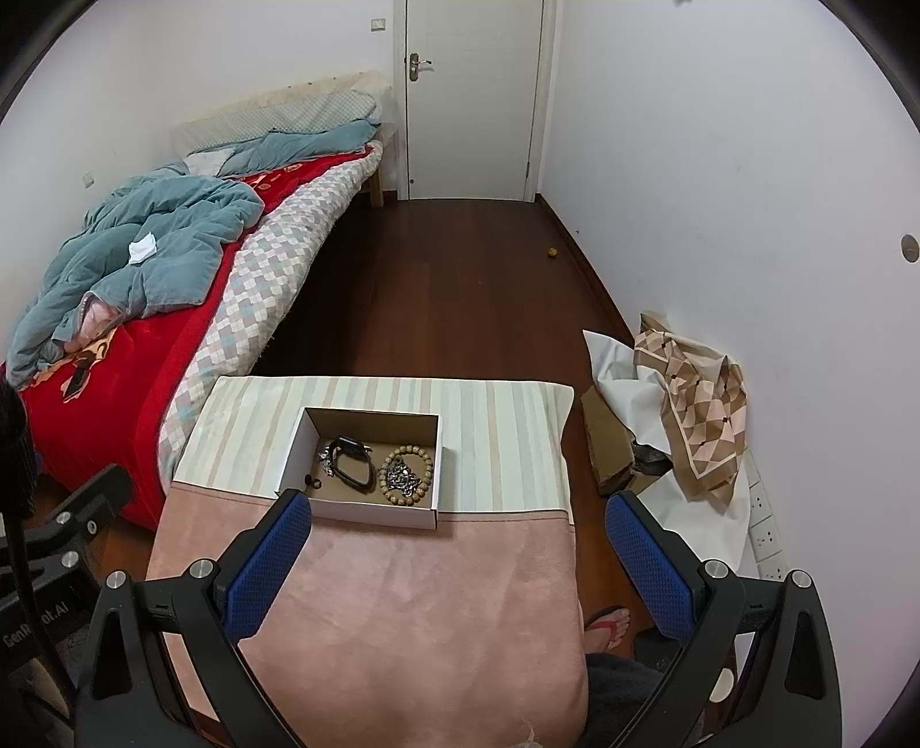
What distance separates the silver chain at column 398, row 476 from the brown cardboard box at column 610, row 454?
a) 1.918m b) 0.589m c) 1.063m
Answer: b) 0.589m
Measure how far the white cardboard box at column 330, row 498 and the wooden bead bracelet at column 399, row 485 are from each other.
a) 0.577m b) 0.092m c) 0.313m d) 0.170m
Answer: b) 0.092m
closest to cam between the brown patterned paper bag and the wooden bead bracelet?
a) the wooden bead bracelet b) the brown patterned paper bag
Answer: a) the wooden bead bracelet
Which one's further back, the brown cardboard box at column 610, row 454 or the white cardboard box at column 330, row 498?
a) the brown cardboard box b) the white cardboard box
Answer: a) the brown cardboard box
